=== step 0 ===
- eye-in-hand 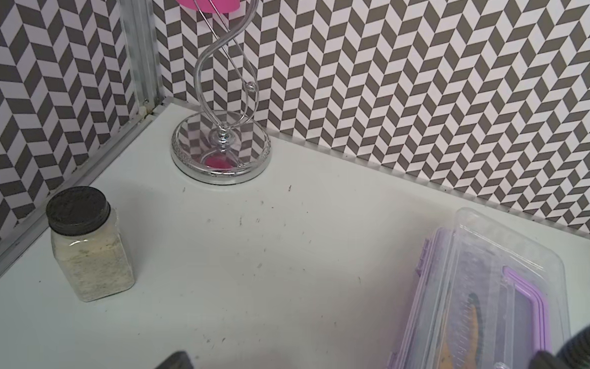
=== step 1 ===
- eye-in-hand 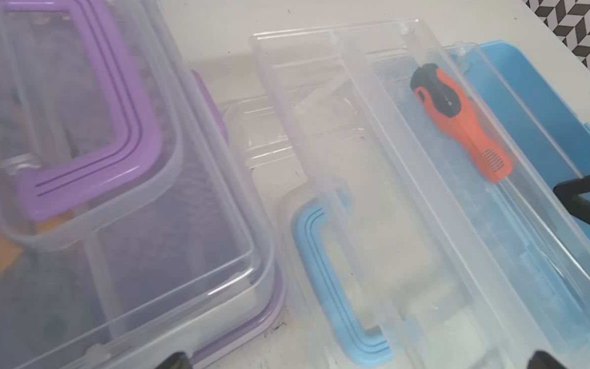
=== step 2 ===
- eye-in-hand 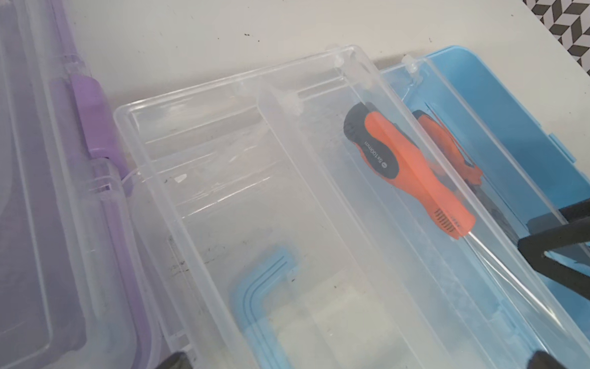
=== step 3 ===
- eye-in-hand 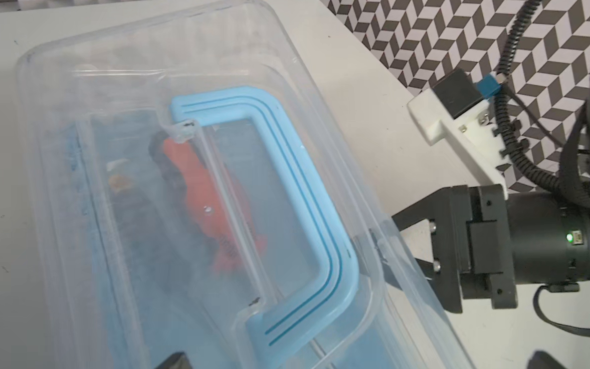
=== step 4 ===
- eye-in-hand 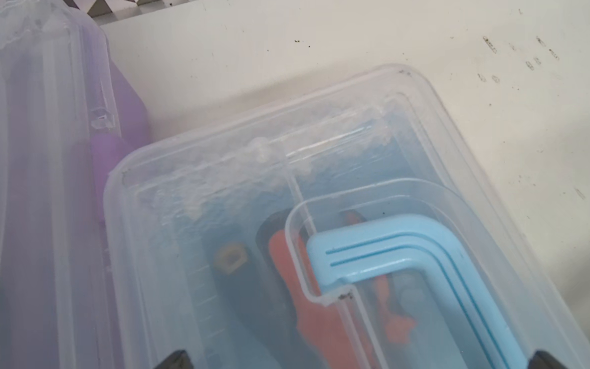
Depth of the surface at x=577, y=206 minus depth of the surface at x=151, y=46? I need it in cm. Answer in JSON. {"answer_cm": -10.3}
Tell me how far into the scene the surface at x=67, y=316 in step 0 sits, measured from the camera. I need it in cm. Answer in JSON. {"answer_cm": 39.5}
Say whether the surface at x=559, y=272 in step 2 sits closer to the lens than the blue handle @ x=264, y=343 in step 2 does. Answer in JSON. {"answer": true}
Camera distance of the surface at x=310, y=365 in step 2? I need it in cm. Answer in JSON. {"answer_cm": 24.1}
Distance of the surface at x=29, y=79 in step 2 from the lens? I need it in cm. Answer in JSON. {"answer_cm": 16.5}
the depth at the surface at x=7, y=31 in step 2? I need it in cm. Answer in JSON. {"answer_cm": 17.6}
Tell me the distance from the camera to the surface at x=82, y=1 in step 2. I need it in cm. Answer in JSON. {"answer_cm": 36.0}
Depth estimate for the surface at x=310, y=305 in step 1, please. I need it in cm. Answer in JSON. {"answer_cm": 26.2}
